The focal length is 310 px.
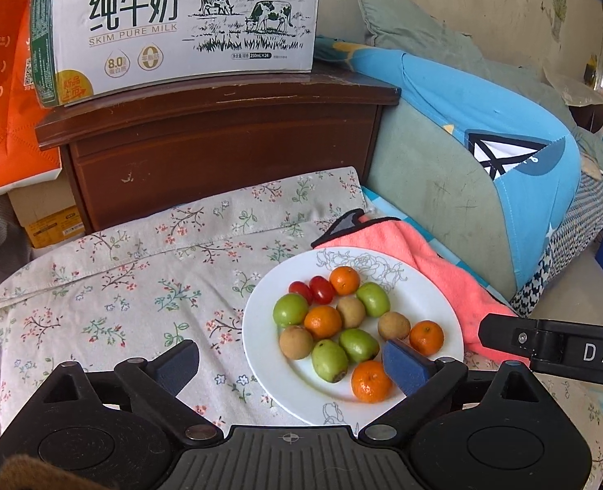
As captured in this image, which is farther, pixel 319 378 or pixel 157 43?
pixel 157 43

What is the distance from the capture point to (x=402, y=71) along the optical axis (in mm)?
402

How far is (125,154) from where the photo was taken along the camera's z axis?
0.972 ft

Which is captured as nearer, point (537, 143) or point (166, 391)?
point (166, 391)

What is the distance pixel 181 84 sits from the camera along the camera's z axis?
0.30 meters

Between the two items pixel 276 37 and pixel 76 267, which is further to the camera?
pixel 276 37

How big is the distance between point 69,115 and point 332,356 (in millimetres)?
343

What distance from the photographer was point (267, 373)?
0.22m

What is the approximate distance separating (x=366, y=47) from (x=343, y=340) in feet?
1.65

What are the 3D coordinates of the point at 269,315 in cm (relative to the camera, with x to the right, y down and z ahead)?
(-2.9, 6.2, 26.6)

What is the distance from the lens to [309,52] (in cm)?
37.8

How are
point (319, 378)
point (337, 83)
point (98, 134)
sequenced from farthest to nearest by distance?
1. point (337, 83)
2. point (98, 134)
3. point (319, 378)

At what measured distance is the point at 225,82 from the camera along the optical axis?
0.31 metres

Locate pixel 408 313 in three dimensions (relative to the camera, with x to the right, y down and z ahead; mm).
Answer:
(106, 66, 284)

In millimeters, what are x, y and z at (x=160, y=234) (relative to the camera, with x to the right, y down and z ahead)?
(-163, -14, 330)

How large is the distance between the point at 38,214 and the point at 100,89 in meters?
0.25

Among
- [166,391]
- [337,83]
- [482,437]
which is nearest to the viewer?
[482,437]

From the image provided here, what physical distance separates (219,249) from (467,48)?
1.02 metres

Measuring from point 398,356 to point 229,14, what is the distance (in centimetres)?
39.8

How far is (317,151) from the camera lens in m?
0.43

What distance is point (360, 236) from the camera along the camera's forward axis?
1.132 feet

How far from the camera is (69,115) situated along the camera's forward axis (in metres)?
0.23

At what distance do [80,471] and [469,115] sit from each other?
444 millimetres
